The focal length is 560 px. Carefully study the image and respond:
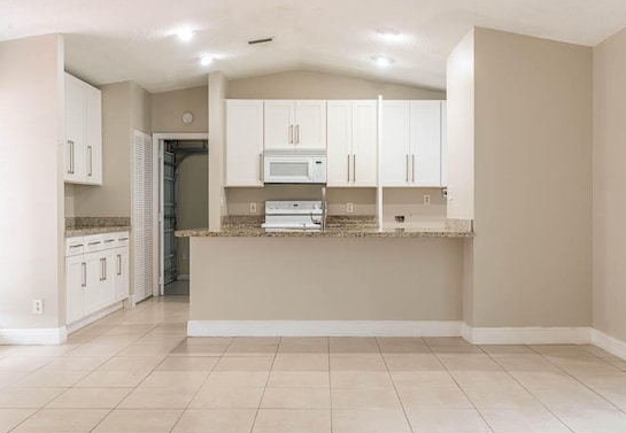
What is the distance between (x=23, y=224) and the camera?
14.5ft

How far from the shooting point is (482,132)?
437 cm

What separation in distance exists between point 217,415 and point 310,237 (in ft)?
6.36

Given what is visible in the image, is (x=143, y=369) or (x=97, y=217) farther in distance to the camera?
(x=97, y=217)

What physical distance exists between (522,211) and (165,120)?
14.7ft

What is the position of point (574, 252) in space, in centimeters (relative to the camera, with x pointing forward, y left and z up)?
(438, -205, -28)

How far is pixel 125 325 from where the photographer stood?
17.2 ft

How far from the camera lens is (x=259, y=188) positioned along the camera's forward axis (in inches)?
269

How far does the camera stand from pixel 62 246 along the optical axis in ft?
14.8

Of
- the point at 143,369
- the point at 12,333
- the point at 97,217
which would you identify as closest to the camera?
the point at 143,369

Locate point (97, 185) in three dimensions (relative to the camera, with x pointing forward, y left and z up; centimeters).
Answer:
(612, 237, 34)

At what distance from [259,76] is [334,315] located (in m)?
3.42

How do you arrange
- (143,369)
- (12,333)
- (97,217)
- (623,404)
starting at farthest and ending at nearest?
(97,217) > (12,333) > (143,369) > (623,404)

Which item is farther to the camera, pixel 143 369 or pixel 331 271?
pixel 331 271

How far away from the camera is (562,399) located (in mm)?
3138

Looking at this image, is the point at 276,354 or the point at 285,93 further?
the point at 285,93

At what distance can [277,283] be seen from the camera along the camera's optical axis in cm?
471

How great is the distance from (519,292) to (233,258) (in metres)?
2.33

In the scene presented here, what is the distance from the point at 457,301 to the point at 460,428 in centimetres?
208

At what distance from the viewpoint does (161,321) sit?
5.44 m

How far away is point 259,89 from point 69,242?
10.2 feet

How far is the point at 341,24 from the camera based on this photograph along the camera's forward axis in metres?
4.94

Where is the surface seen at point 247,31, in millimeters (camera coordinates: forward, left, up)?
(5161, 607, 1712)
